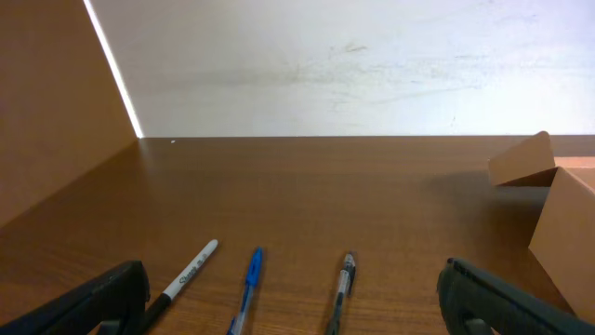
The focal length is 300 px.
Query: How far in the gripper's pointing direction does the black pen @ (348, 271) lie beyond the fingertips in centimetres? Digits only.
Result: 16.0
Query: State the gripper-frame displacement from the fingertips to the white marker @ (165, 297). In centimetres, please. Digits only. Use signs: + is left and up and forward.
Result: [+13.2, -17.5, +14.1]
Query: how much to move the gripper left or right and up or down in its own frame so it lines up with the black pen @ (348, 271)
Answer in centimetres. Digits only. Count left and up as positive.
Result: [-5.1, -15.8]
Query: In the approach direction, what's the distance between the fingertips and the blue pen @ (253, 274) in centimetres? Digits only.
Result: 16.1
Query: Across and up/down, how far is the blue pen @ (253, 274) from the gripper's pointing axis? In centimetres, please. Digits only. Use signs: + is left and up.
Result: [+4.6, -16.5]
